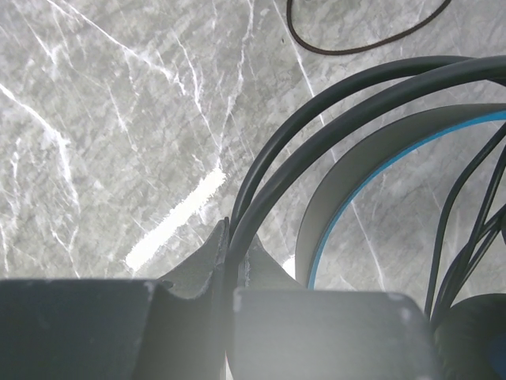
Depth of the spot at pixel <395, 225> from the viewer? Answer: 30.3 centimeters.
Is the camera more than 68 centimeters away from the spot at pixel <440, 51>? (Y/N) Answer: N.
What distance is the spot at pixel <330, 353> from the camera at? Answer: 2.9 centimeters.
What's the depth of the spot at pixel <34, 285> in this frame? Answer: 3.4 centimeters.
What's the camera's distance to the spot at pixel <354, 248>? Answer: 30.7 centimeters.
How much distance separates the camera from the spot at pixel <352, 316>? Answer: 3.2 centimeters.
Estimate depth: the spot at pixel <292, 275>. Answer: 31.1 centimeters.
